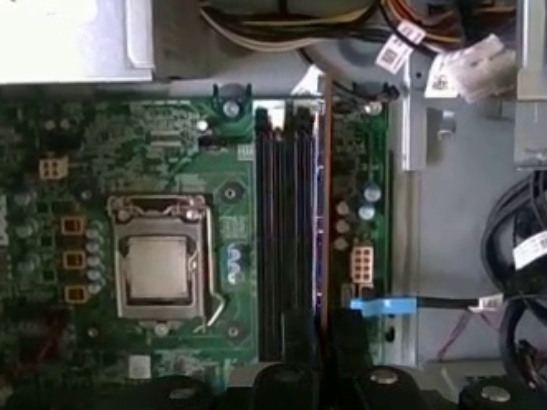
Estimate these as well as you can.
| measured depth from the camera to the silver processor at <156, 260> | 34.3 centimeters. |
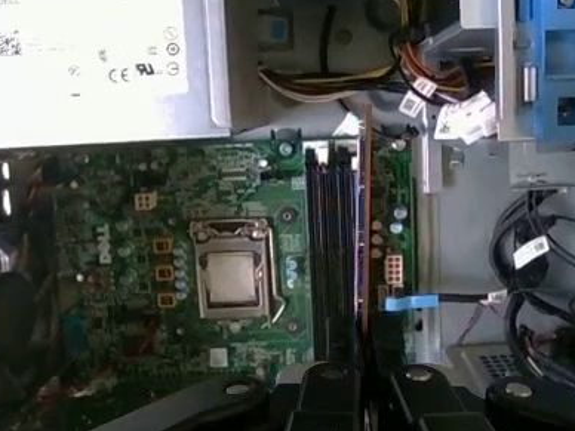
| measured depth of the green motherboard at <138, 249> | 39.4 centimeters. |
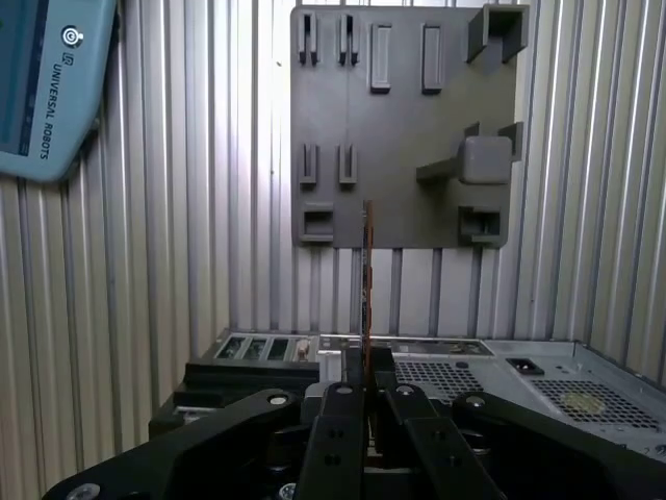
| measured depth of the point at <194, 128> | 37.7 centimeters. |
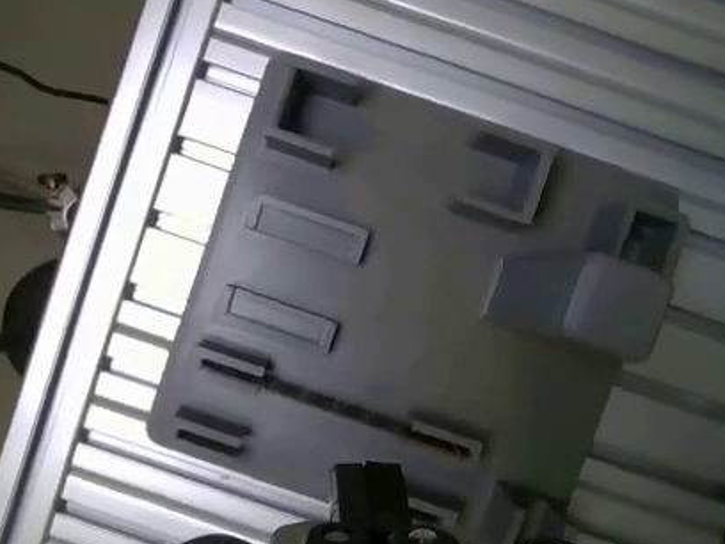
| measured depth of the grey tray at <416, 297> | 35.3 centimeters. |
